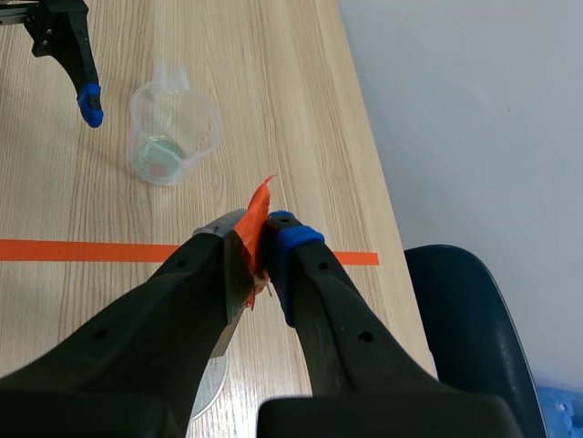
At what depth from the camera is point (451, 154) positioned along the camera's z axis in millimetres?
1011

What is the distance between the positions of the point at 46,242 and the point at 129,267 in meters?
0.079

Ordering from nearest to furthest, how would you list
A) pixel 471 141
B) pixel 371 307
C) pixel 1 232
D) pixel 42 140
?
1. pixel 1 232
2. pixel 42 140
3. pixel 371 307
4. pixel 471 141

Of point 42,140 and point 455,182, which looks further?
point 455,182

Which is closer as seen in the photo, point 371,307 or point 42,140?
point 42,140

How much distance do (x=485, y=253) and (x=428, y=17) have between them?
79.4cm

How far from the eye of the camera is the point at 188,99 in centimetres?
39.3

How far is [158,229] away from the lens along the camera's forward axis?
39.9cm

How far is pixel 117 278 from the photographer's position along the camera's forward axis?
35.8cm

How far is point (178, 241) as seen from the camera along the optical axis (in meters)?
0.406

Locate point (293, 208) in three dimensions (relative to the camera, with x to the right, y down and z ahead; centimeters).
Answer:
(-0.5, -1.2, 51.3)

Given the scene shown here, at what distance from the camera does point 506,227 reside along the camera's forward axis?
110.8cm

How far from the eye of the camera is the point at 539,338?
1.427 metres

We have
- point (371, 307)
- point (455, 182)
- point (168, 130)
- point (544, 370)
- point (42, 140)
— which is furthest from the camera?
point (544, 370)

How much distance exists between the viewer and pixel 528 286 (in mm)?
1249

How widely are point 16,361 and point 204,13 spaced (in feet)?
1.739

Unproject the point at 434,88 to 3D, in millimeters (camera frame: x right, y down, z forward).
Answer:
(347, -327, 899)

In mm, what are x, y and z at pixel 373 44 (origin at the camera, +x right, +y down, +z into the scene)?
(189, -430, 883)

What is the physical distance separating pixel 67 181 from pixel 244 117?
0.832 ft

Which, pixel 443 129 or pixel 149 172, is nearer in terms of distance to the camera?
pixel 149 172

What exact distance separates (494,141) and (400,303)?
0.615m

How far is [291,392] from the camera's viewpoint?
41.1 centimetres

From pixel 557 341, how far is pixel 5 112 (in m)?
1.792
